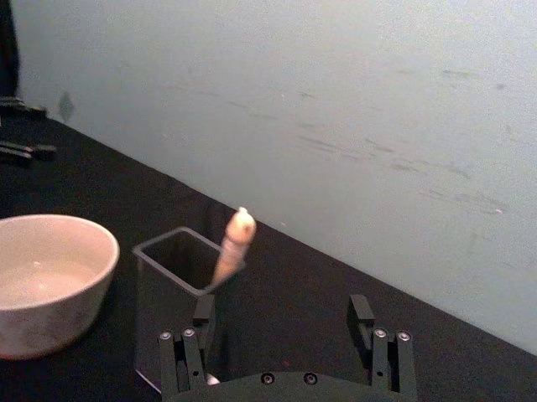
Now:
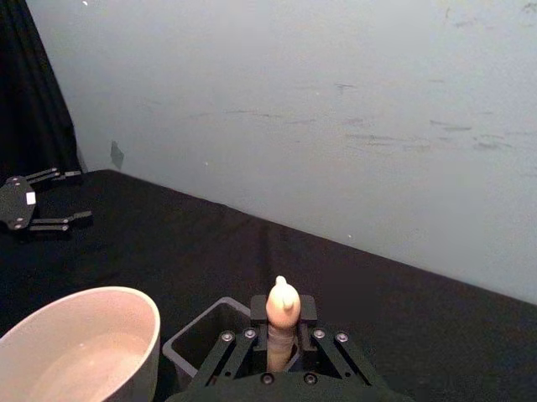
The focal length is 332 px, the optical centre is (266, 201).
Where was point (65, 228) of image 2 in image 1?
[28, 156]
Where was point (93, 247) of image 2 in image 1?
[33, 188]
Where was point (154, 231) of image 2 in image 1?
[101, 186]
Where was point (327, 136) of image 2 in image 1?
[282, 134]
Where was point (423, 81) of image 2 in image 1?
[366, 106]
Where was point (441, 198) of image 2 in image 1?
[361, 202]
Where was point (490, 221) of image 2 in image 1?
[392, 226]
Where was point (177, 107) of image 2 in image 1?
[147, 75]
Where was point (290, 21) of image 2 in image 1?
[273, 28]
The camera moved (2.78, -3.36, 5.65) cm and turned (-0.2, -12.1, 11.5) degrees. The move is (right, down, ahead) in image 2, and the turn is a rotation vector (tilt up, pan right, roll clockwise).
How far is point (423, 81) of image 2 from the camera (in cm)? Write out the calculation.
Same point in image 1: (366, 106)
Lens distortion: small
Without the rotation = (366, 106) rotated by (0.2, 12.1, -11.5) degrees = (425, 70)
Shift in y = 70 - 81 = -11 px
Pixels from centre = 70 - 201 = -131 px
Depth = (focal length * move down - pixels from centre * move ahead) / shift = (332 * (-3.36) - (-131) * 5.65) / (-11) = (-1115.52 - (-740.15)) / (-11) = -375.37 / (-11) = 34.1 cm
